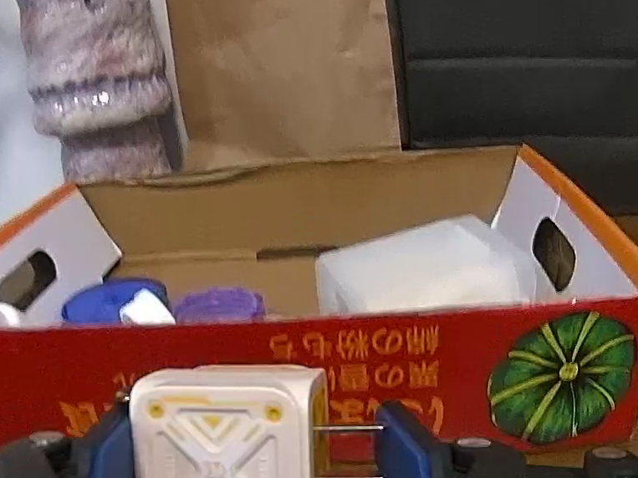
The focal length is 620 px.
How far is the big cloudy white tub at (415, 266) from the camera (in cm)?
27.7
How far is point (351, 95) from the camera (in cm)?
50.2
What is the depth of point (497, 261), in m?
0.250
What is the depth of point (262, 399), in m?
0.121
